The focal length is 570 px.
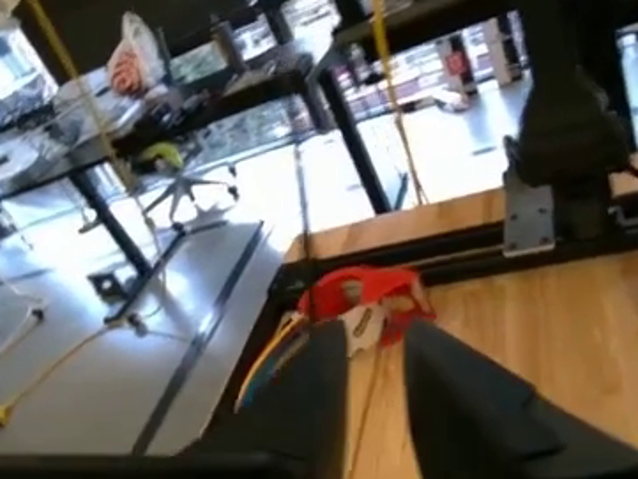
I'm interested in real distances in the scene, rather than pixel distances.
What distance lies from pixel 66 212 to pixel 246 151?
5.342 ft

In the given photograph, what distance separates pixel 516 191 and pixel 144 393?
1874mm

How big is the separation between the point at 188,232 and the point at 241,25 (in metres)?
1.212

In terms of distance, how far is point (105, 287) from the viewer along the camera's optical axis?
310.8cm

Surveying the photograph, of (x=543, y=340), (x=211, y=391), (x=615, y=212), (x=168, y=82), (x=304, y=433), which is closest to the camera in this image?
(x=304, y=433)

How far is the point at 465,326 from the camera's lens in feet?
1.845

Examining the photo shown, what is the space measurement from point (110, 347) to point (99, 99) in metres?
1.205

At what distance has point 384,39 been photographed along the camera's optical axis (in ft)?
3.009

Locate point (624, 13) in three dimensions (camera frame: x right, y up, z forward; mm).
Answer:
(419, 310, 790)

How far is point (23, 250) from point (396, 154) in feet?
9.794

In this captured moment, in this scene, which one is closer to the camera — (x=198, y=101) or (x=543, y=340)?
(x=543, y=340)

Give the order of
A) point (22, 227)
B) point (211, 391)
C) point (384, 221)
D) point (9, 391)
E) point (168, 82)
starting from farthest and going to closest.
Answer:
point (22, 227) → point (168, 82) → point (9, 391) → point (211, 391) → point (384, 221)

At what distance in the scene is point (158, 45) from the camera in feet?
10.600

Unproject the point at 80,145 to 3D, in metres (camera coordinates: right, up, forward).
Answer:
(-1.056, 0.414, 2.529)

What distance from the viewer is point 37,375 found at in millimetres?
2645

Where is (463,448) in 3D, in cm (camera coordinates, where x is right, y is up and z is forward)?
(1.8, -2.6, 7.1)

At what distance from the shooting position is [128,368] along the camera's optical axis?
238.5 centimetres

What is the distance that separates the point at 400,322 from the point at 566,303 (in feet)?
0.526

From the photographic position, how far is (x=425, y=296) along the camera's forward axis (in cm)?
58.2

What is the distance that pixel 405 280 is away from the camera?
571 mm

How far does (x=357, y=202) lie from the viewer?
2781mm

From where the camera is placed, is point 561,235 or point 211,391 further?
point 211,391

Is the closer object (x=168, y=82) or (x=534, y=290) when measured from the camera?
(x=534, y=290)
